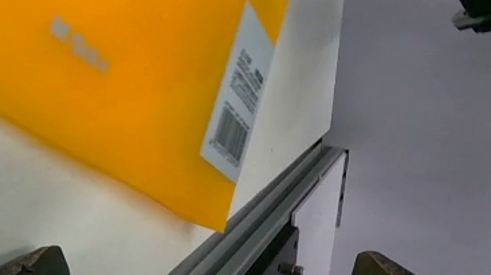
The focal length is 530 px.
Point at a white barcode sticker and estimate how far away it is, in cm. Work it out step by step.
Location: (234, 114)
Edge pixels: (217, 170), (260, 23)
Size in the image = sqrt((260 - 217)^2 + (170 - 23)^2) = 153 px
Actual size: about 7.6 cm
Depth = focal length * actual size / size in the image = 530 * 7.6 / 153 = 26.3 cm
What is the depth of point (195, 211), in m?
0.234
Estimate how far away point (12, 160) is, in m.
0.137
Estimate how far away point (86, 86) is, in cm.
15.5
